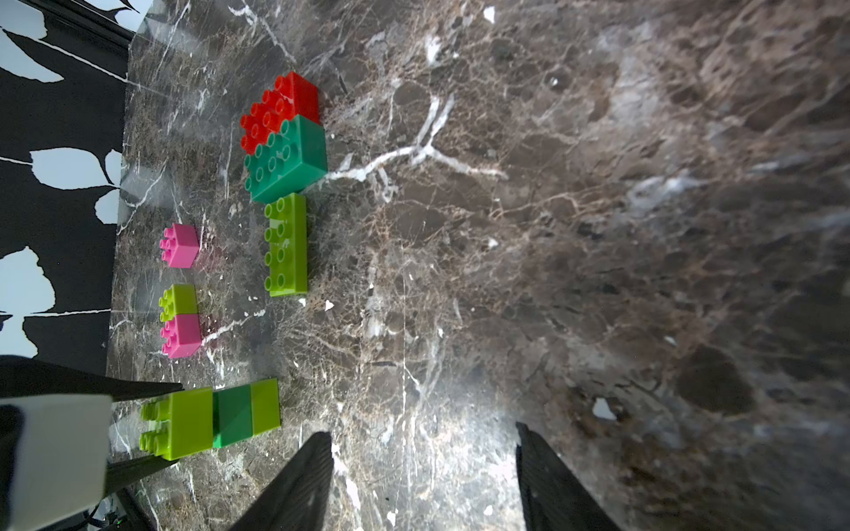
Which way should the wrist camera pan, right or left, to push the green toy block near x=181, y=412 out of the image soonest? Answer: right
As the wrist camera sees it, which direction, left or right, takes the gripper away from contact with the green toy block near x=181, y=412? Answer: right
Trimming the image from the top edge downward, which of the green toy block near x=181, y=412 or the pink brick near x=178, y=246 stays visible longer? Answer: the green toy block
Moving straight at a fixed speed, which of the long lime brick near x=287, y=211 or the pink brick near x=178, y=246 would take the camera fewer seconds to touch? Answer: the long lime brick
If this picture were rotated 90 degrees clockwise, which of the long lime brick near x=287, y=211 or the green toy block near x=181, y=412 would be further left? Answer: the green toy block
